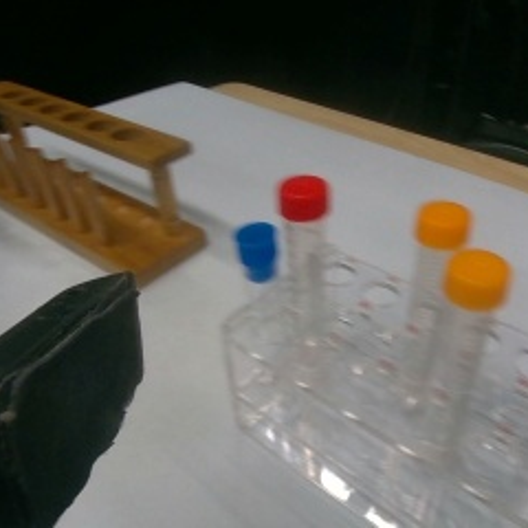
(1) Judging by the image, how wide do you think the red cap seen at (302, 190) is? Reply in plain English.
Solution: 1.7 centimeters, roughly.
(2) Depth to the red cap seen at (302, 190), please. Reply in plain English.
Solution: About 18.2 centimeters.
